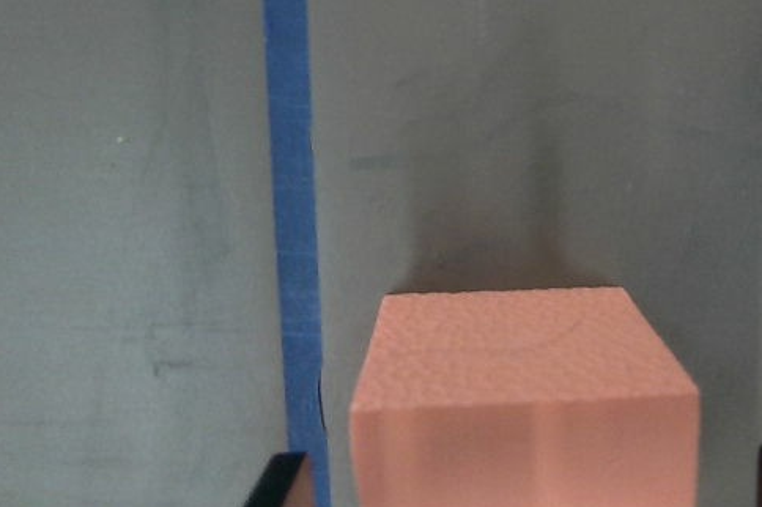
Operator: side-to-side offset of the orange block near column 526, row 421 from fingertips
(Unit: cm) Number only. Use signs: + is right.
Robot: -0.3
Operator: Report the depth value at the orange block near column 526, row 421. (Unit: cm) Number only.
Robot: 12.4
Operator: According to the camera on the gripper, do we move up or down to point at the orange block near column 526, row 421?
Robot: up
